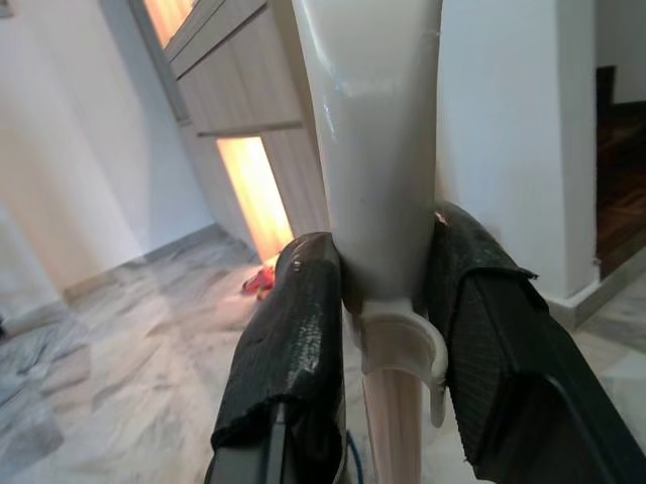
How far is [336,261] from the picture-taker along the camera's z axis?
6.7cm

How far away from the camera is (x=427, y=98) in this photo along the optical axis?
70mm

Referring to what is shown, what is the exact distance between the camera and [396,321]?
76mm

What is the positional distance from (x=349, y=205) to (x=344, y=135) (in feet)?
0.042

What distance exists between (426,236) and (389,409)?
51 millimetres

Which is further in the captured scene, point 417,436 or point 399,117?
point 417,436

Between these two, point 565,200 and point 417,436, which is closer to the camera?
point 417,436

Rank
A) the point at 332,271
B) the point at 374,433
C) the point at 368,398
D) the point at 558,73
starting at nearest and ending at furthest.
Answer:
1. the point at 332,271
2. the point at 368,398
3. the point at 374,433
4. the point at 558,73

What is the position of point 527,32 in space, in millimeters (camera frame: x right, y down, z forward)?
(487, -493, 981)

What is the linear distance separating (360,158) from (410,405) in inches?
2.45

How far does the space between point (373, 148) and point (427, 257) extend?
0.025 metres

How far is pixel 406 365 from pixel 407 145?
42mm

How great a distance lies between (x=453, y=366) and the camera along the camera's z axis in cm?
7.0

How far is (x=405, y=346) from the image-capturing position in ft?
0.256

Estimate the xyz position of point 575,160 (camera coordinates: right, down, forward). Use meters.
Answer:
(0.648, -0.199, 1.052)

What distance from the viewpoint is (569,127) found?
101.1 cm

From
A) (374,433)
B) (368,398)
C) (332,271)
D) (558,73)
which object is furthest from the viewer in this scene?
(558,73)

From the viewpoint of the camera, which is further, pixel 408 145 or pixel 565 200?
pixel 565 200

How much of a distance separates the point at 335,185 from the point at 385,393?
49 mm

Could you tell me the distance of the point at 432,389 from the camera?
0.251 feet

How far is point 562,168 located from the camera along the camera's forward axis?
104.2cm

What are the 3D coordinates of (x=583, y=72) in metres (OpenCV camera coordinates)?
(0.625, -0.400, 0.985)

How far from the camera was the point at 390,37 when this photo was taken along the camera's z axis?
0.214 ft
